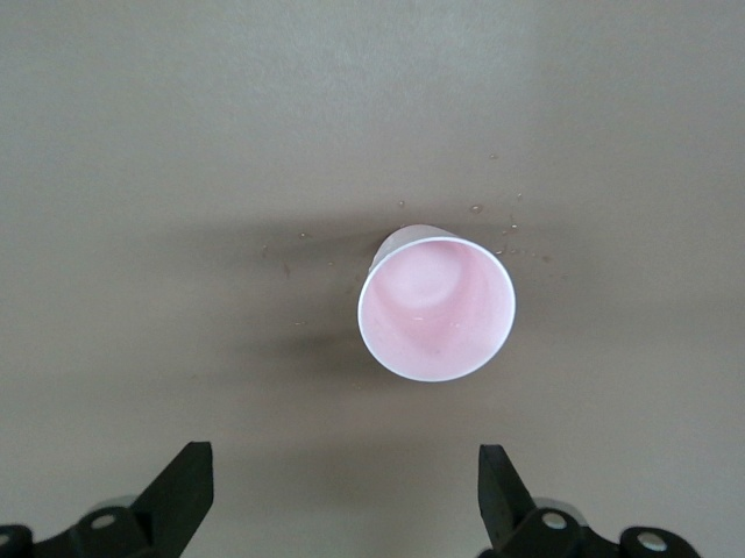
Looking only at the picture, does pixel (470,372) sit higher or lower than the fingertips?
Higher.

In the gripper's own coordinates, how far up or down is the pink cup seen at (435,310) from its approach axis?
Up by 3.3cm.

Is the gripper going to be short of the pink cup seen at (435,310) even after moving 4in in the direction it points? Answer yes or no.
Yes.

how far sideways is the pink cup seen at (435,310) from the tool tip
Right by 4.9cm.

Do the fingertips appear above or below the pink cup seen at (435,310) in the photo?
Below.

